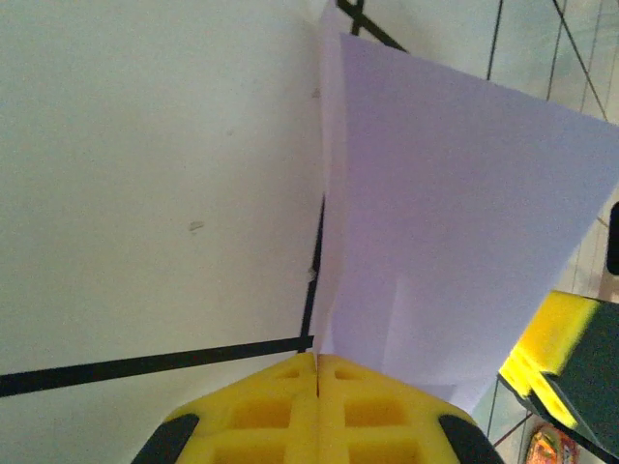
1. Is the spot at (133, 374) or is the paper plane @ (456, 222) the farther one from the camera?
In this photo, of the spot at (133, 374) and the paper plane @ (456, 222), the more distant one is the paper plane @ (456, 222).
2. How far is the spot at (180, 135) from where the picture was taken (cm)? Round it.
In this image, the depth of the spot at (180, 135) is roughly 8 centimeters.
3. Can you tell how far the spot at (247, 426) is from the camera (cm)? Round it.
The scene depth at the spot at (247, 426) is 7 centimeters.
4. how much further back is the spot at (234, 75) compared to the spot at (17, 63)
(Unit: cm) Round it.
Compared with the spot at (17, 63), the spot at (234, 75) is farther from the lens by 3 centimeters.
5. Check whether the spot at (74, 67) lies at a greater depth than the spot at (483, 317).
no
